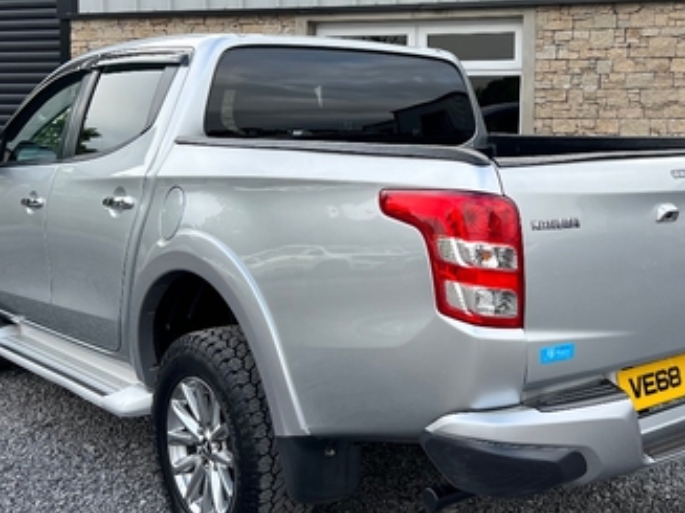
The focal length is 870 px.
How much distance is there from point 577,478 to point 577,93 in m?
5.27

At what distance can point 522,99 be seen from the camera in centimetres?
720

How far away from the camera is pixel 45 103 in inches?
172

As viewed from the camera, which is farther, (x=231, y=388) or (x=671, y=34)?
(x=671, y=34)

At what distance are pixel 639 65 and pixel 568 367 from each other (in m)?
5.15

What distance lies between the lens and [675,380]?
8.30 feet

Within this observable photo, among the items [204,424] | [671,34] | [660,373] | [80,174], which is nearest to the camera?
[660,373]

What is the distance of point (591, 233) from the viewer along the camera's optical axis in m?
2.28

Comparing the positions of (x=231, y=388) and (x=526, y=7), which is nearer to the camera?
(x=231, y=388)

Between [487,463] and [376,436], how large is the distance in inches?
14.7

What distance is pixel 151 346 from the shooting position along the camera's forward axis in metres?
3.34

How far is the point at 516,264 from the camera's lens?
86.1 inches

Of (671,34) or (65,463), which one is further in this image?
(671,34)

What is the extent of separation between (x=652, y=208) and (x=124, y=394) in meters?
2.04

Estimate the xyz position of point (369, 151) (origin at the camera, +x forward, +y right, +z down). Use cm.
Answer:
(244, 8, -29)

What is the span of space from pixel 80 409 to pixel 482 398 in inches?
113

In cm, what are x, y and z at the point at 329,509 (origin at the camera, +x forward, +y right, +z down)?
(334, -4, 93)

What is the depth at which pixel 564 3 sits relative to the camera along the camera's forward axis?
270 inches

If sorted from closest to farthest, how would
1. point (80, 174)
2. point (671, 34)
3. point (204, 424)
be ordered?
point (204, 424), point (80, 174), point (671, 34)

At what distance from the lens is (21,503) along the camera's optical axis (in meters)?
3.53

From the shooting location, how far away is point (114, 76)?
12.3 ft

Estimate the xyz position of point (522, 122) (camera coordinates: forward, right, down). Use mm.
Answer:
(7214, 1524, -1134)

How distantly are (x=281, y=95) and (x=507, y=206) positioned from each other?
1447mm
